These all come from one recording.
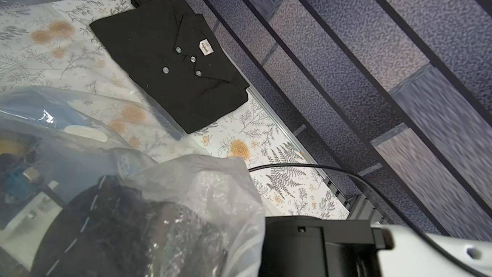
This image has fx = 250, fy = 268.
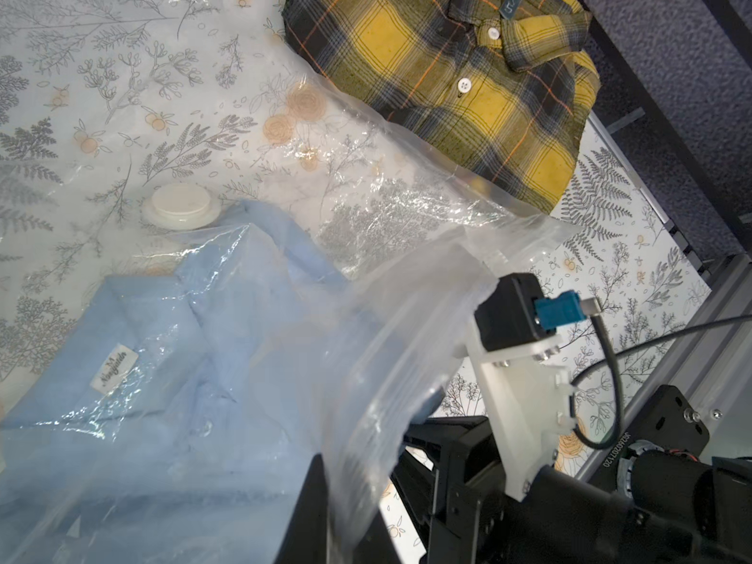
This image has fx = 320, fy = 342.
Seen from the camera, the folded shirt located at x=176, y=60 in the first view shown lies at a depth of 21 in.
